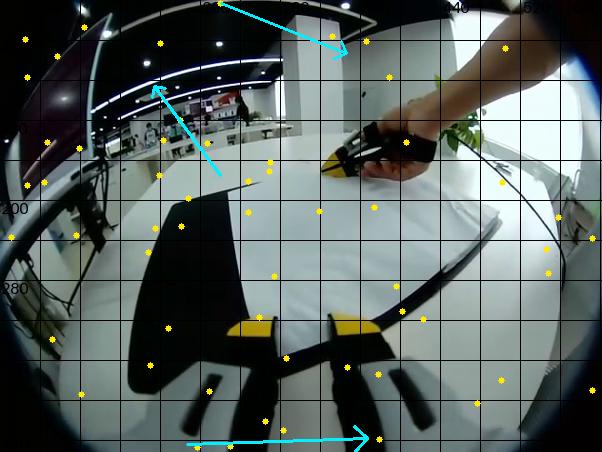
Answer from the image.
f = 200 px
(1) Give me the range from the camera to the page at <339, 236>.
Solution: Around 193 millimeters.
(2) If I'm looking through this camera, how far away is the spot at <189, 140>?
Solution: Depth: 2111 millimeters.
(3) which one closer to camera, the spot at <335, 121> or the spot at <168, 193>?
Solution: Closer: the spot at <168, 193>
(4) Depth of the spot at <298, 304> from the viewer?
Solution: Close to 132 millimeters.
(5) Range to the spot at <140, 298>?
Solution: It's about 131 millimeters away.
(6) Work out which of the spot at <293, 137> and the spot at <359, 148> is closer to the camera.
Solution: The spot at <359, 148>, it seems.
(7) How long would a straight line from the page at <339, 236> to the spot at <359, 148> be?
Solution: Estimated: 160 millimeters.
